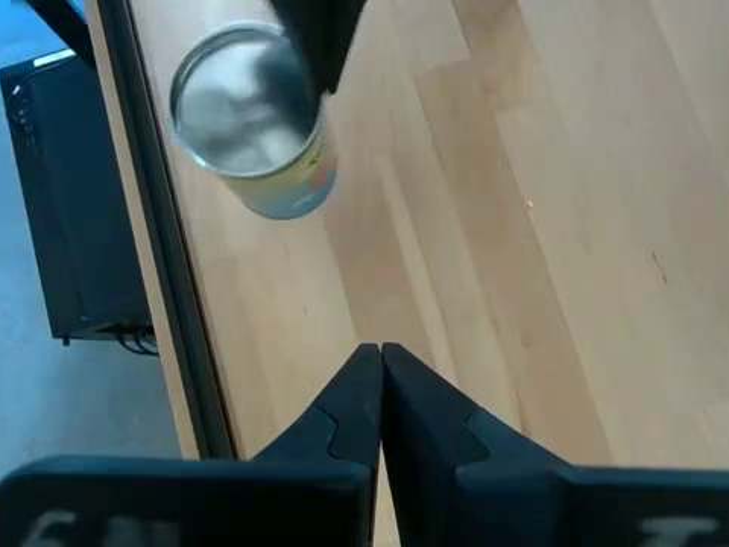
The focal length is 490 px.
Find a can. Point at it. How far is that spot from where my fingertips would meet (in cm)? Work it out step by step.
Where the fingertips would meet: pixel (376, 364), depth: about 11.0 cm
Can: pixel (243, 101), depth: about 22.1 cm
Ahead = object depth - fingertip depth = 22.1 - 11.0 = 11.1 cm
Right of the fingertips: about -4.9 cm
Down from the fingertips: about -9.9 cm
Straight-line distance = sqrt(ahead^2 + right^2 + down^2) = sqrt(11.1^2 + (-4.9)^2 + (-9.9)^2) = 15.7 cm
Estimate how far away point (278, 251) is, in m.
0.36
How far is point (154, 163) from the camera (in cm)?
36.2
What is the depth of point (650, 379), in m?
0.33
